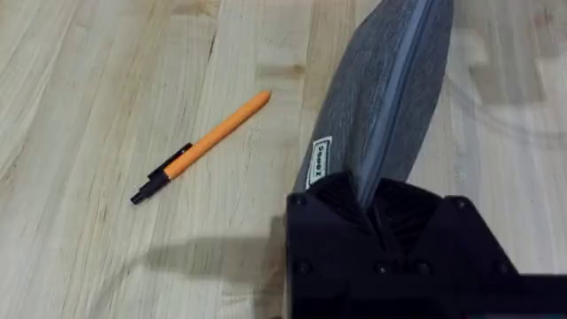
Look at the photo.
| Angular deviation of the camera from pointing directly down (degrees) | 19 degrees |
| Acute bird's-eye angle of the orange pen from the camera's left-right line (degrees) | 44 degrees |
